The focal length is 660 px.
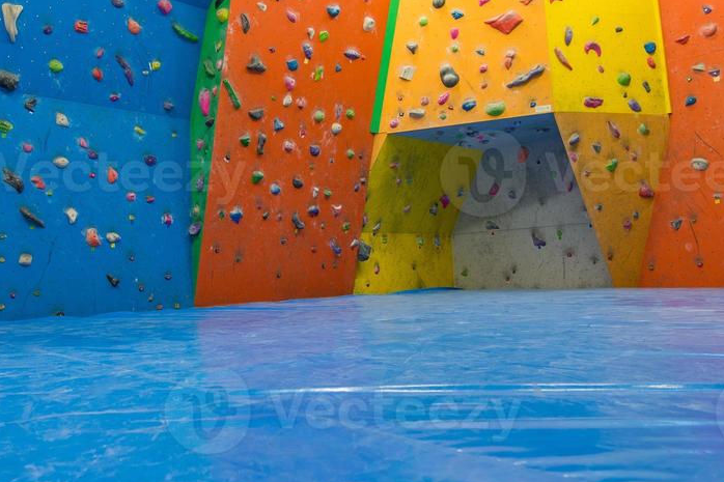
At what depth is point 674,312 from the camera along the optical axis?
302 centimetres

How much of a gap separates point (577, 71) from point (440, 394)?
4729 millimetres

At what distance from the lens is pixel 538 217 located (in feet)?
22.2

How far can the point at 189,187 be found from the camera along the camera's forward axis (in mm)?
4465

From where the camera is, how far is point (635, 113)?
5.67m

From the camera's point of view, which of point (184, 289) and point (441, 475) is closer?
point (441, 475)

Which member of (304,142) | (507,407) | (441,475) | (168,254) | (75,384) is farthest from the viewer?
(304,142)

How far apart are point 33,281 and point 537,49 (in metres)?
4.11

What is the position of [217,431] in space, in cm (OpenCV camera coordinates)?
(-24, 30, 104)

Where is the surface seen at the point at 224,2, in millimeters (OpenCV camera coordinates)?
(-964, -1655, 4382)

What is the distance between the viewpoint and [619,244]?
583 centimetres

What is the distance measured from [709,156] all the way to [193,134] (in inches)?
160

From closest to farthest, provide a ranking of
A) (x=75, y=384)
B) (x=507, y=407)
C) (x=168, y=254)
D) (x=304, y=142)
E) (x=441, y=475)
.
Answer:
(x=441, y=475) → (x=507, y=407) → (x=75, y=384) → (x=168, y=254) → (x=304, y=142)

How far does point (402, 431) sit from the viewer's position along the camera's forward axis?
40.4 inches

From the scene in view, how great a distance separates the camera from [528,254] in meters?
6.83

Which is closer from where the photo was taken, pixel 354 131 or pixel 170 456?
pixel 170 456

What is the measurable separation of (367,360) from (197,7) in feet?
11.2

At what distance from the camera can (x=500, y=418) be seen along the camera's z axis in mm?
1095

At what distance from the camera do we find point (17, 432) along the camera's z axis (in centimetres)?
105

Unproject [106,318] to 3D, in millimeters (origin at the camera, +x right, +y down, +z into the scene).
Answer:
(-1434, 429, 3533)

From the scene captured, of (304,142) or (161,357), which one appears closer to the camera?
(161,357)

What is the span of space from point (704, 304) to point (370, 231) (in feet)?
10.1

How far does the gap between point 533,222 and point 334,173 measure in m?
2.35
